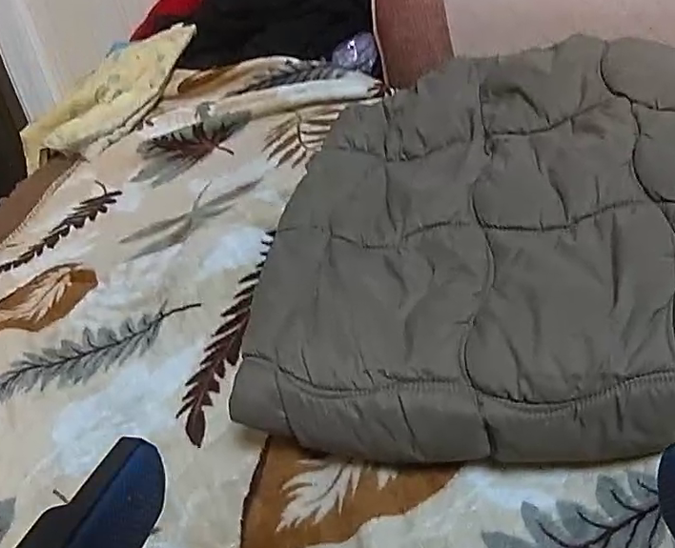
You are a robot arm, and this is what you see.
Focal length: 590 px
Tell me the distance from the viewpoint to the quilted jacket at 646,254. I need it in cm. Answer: About 25.4 centimetres.
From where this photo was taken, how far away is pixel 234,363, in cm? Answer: That's 39.6 centimetres.
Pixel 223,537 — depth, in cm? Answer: I'd estimate 28.8 centimetres.
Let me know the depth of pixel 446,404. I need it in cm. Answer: It's roughly 25.6 centimetres from the lens.
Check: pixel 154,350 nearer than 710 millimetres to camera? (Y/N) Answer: Y
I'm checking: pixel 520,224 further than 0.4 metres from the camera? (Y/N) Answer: N
